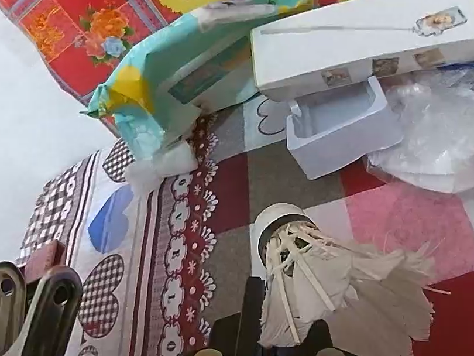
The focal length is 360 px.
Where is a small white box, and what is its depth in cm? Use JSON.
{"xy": [360, 127], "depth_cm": 22.3}
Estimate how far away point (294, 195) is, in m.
0.272
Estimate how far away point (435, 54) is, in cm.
21.0
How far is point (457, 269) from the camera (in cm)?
18.7
